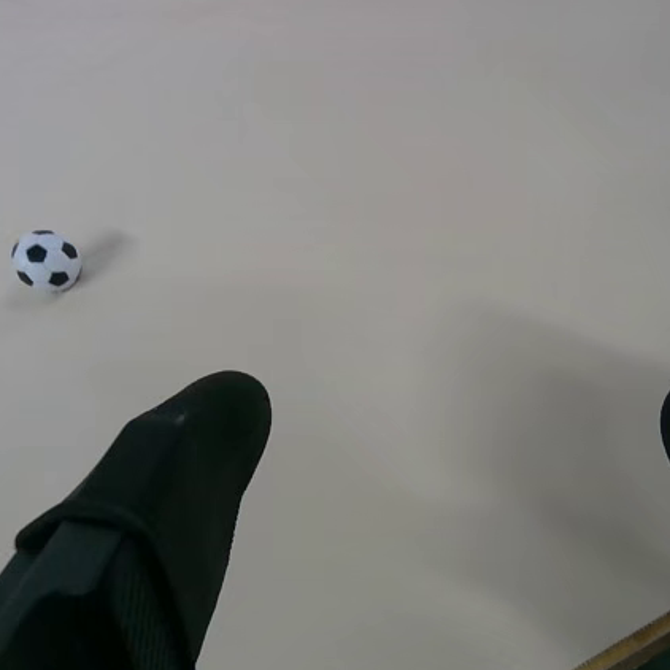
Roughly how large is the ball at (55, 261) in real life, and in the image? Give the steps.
True size ≈ 2.4 cm
Opposite edges: (11, 261), (80, 261)
Size in pixels = 80 - 11 = 69 px
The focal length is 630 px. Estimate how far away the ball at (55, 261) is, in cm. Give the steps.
Distance from the camera = focal length × true size / size in pixels = 630 × 2.4 / 69 = 21.9 cm
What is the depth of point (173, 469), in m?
0.070
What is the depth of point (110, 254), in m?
0.237
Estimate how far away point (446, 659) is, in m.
0.117
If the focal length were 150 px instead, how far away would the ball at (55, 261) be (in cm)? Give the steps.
Distance from the camera = focal length × true size / size in pixels = 150 × 2.4 / 69 = 5.2 cm
